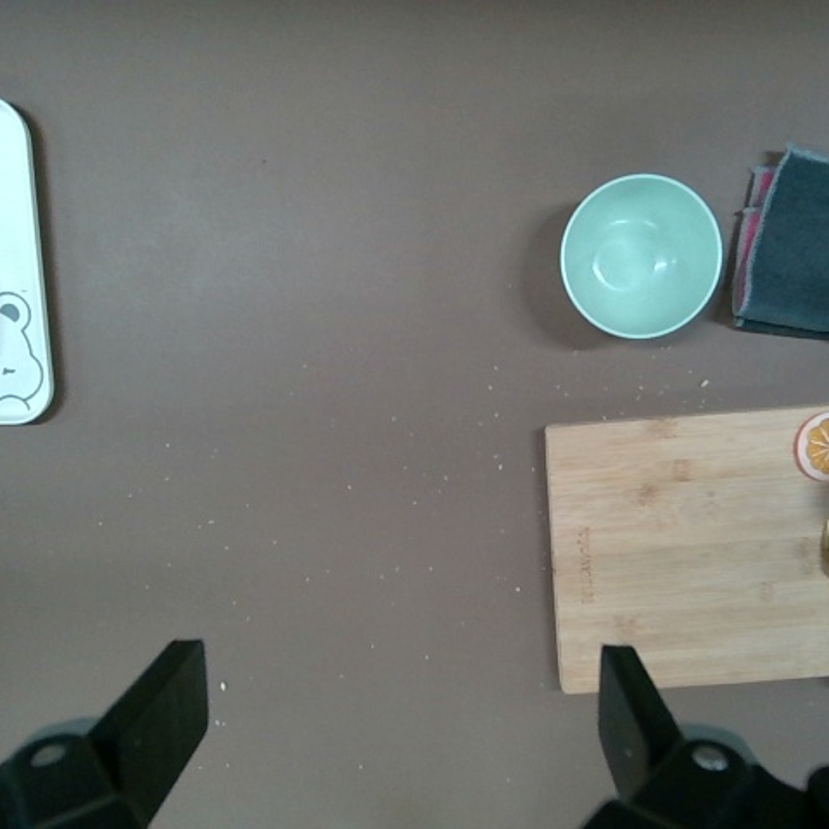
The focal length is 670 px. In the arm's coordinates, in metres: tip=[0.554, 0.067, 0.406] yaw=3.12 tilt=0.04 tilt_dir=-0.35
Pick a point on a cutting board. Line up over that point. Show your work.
Cutting board: at (688, 518)
Going straight down, the gripper lands at: (453, 437)
Error right in the picture ≈ 0.198 m
Error up in the picture ≈ -0.069 m
Picture right, in the arm's axes = (cos(yaw), sin(yaw)) = (cos(3.12), sin(3.12)) = (-1.000, 0.022)
Picture up, in the arm's axes = (-sin(yaw), cos(yaw)) = (-0.022, -1.000)
Move = error right * picture right + error up * picture up = 0.198 * (-1.000, 0.022) + (-0.069) * (-0.022, -1.000) = (-0.196, 0.073) m
Target = tip + move = (0.554, 0.067) + (-0.196, 0.073) = (0.358, 0.140) m
Distance to move = sqrt((-0.196)^2 + 0.073^2) = 0.209 m
Lined up already (within 0.02 m)? 0.209 >= 0.02, so no
